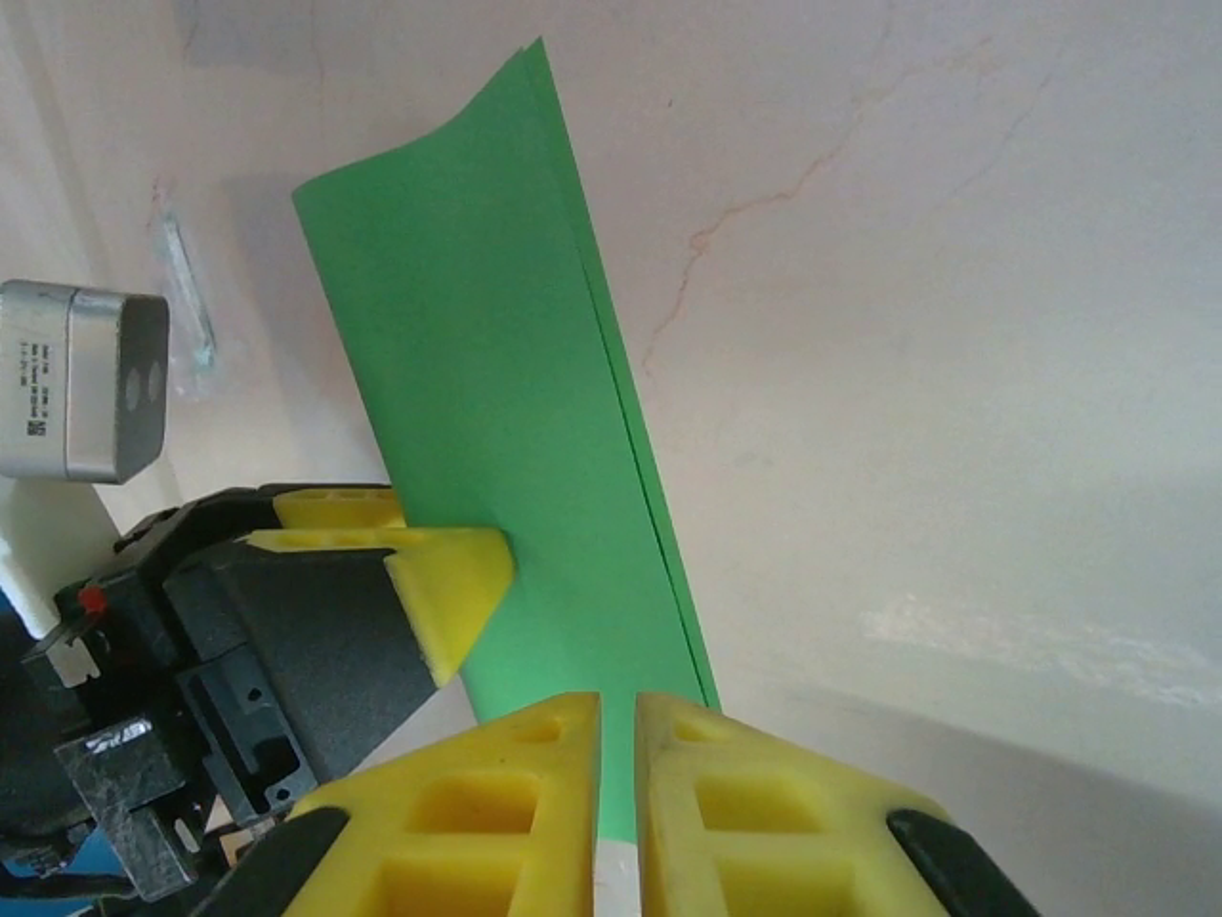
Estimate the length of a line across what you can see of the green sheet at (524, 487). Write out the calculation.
Actual size ≈ 19.4 cm
Edge pixels: (422, 138), (627, 840)
Size in pixels = √((627 - 422)² + (840 - 138)²) = 731 px
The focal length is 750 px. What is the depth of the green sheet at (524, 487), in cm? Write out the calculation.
Distance from the camera = focal length · actual size / size in pixels = 750 · 19.4 / 731 = 19.9 cm
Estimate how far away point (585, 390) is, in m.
0.166
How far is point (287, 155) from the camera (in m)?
0.268
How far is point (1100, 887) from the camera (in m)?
0.106
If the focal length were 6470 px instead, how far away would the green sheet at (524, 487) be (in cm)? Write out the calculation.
Distance from the camera = focal length · actual size / size in pixels = 6470 · 19.4 / 731 = 171.7 cm
